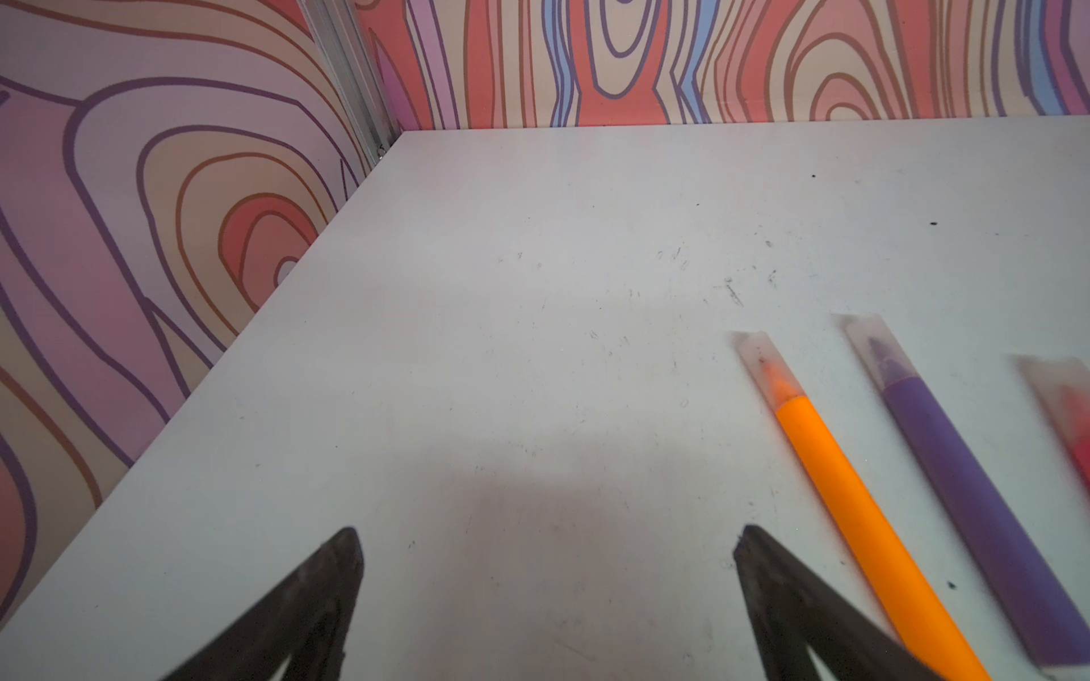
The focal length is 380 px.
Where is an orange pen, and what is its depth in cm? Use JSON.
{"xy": [921, 620], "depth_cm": 12.1}
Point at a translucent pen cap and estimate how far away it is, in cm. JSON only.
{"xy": [778, 384], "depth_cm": 17.9}
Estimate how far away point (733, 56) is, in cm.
34.9
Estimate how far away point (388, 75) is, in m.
0.41
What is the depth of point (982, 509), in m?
0.14
